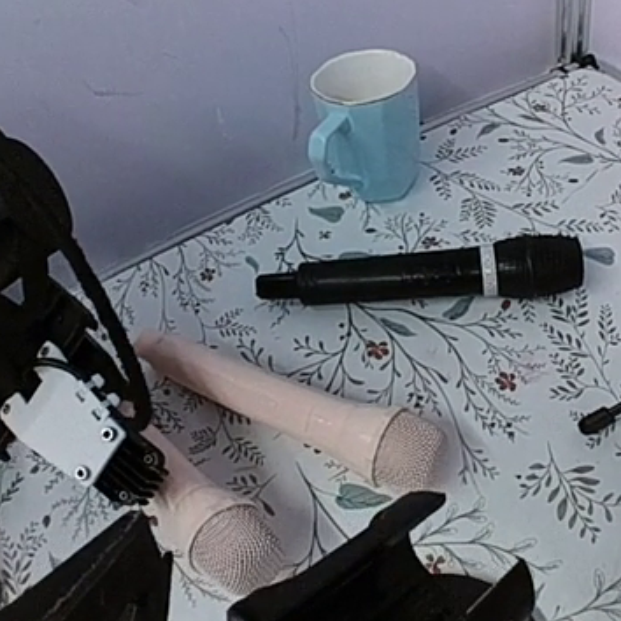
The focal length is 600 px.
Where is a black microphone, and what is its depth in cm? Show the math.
Position in the image: (532, 264)
Edges: (259, 275), (582, 264)
Size in the image = √((582 - 259)² + (275 - 264)²) = 323 px
Real size ≈ 23.2 cm
Distance from the camera = focal length × real size / size in the image = 600 × 23.2 / 323 = 43.1 cm
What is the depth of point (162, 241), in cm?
57.4
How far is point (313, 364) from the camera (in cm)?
40.3
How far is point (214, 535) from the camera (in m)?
0.266
